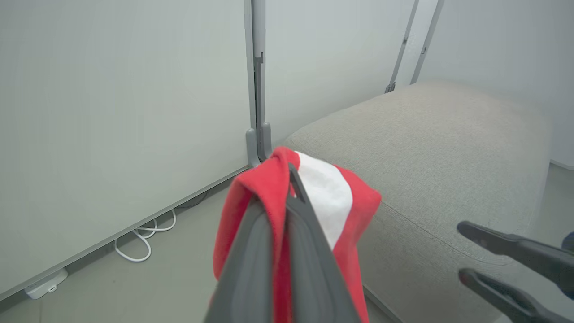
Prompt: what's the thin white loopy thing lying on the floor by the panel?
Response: it looks like a white cable or cord, loosely coiled on the floor.

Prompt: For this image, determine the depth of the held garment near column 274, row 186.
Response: 8.1 cm, roughly.

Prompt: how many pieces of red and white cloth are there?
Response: just one

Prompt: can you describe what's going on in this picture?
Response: a dark gripper is holding up a bunched piece of fabric in the middle of the view. behind it there's a big rounded grey padded piece of furniture and some pale upright panels standing on a grey floor. a second set of dark gripper fingers pokes in from the right.

